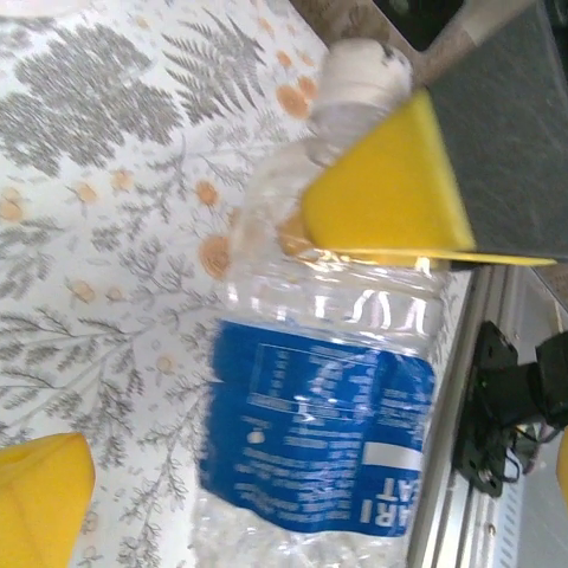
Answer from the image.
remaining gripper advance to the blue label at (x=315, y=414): 2 cm
